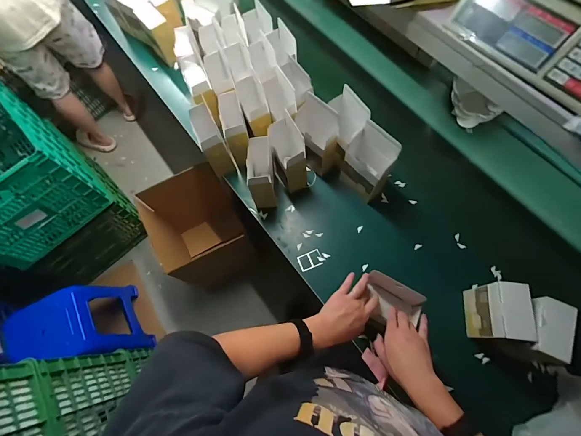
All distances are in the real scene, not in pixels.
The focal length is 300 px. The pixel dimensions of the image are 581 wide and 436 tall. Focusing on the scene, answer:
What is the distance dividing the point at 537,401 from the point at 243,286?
3.772ft

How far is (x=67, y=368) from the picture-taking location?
2.709 ft

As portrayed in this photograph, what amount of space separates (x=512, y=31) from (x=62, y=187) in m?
1.385

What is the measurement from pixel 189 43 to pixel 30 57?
907 mm

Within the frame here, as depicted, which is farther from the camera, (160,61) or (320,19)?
(320,19)

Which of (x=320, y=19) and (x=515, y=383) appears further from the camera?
(x=320, y=19)

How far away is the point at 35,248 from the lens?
3.972 ft

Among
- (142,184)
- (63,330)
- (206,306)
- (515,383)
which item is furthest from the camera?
(142,184)

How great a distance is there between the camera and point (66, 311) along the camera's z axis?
3.740 feet

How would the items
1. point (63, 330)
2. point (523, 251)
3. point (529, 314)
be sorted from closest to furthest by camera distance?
point (529, 314), point (523, 251), point (63, 330)

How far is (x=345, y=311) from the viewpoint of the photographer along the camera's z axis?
0.587 metres

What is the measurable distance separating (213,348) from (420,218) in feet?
2.342

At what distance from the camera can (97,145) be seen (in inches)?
72.07

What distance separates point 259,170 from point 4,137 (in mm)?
1354

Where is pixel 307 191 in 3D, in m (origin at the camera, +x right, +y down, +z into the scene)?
(0.054, -0.084, 0.948)

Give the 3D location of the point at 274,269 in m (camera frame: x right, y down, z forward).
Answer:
(-0.082, 0.261, 1.522)

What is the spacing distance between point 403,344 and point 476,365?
360 mm

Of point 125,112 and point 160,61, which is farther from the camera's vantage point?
point 125,112

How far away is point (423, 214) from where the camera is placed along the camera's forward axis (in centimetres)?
90.3

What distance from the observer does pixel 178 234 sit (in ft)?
5.174

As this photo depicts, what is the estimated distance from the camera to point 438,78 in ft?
3.419

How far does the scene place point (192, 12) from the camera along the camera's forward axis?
997 millimetres

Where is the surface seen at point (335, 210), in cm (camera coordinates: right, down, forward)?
(13.7, -2.2, 91.4)
